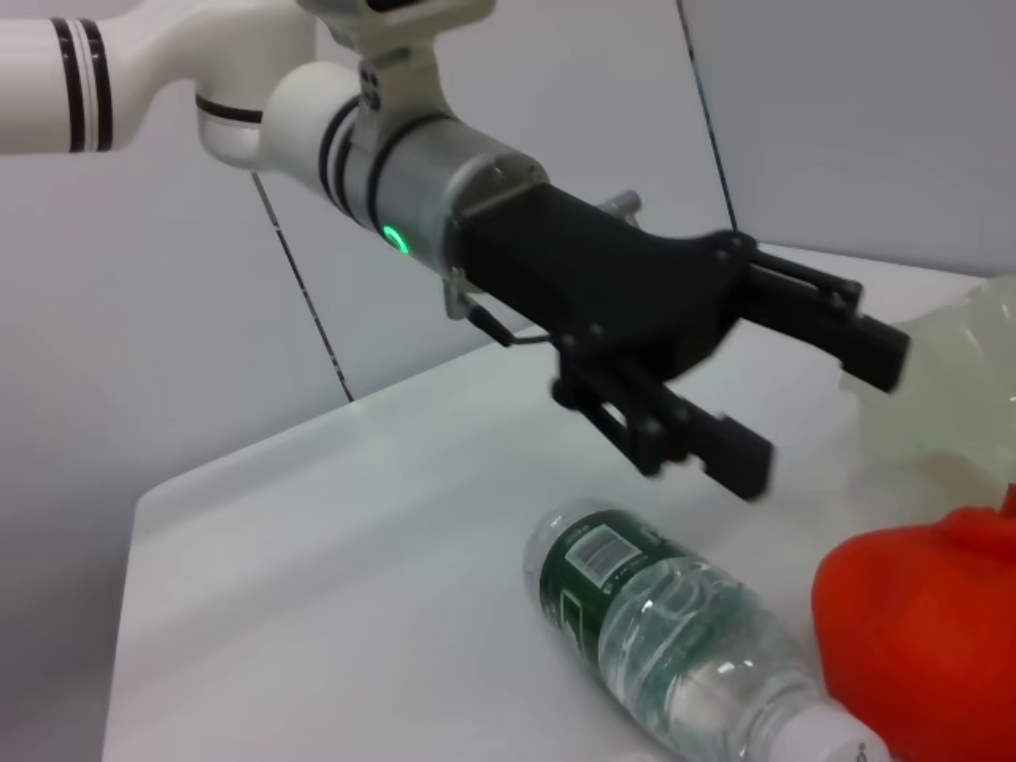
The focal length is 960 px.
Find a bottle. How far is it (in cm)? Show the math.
Location: (675, 635)
Edge pixels: (632, 714), (758, 603)
Size in pixels = √((758 − 632)² + (714 − 603)²) = 168 px
Real size ≈ 5.7 cm
Depth = focal length × real size ÷ size in pixels = 960 × 5.7 ÷ 168 = 32.6 cm
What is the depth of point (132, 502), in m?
0.817
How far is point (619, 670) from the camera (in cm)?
33.5
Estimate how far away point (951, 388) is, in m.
0.463
